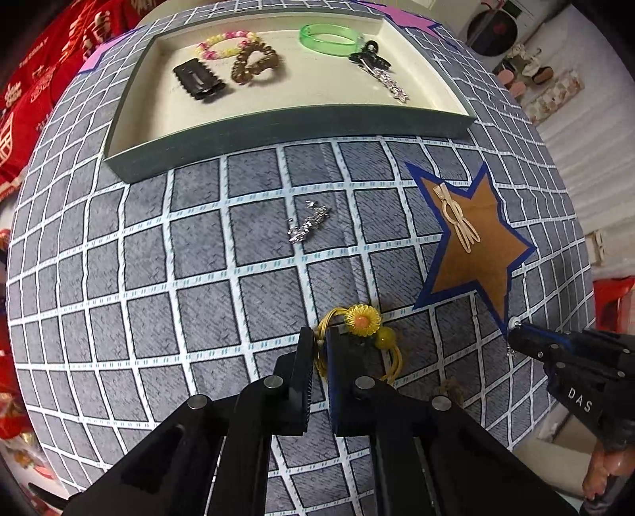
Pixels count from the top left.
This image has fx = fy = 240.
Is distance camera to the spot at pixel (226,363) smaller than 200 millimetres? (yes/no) yes
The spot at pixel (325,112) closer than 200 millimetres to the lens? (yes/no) yes
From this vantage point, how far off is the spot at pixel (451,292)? 153 millimetres
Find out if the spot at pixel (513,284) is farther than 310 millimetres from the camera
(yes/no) no
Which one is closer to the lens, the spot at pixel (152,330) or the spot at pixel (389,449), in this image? the spot at pixel (389,449)
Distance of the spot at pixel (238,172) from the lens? 144 millimetres
